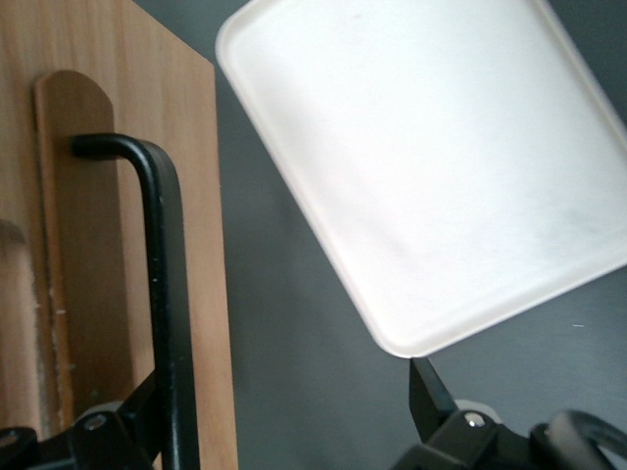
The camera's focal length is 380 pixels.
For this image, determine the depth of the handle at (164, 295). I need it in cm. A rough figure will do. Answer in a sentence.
The depth of the handle at (164, 295) is 12 centimetres.
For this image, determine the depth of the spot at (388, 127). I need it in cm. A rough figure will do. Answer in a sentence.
The depth of the spot at (388, 127) is 36 centimetres.
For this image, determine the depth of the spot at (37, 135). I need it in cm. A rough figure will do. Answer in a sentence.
The depth of the spot at (37, 135) is 12 centimetres.
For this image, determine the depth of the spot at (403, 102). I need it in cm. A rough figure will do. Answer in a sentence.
The depth of the spot at (403, 102) is 36 centimetres.
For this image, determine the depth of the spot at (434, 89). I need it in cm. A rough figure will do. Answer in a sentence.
The depth of the spot at (434, 89) is 35 centimetres.
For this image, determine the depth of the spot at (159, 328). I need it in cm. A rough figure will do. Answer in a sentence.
The depth of the spot at (159, 328) is 12 centimetres.
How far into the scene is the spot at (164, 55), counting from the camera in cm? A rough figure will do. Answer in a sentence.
The camera is separated from the spot at (164, 55) by 20 centimetres.
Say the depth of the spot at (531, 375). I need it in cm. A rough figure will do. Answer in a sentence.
The spot at (531, 375) has a depth from the camera of 35 centimetres.
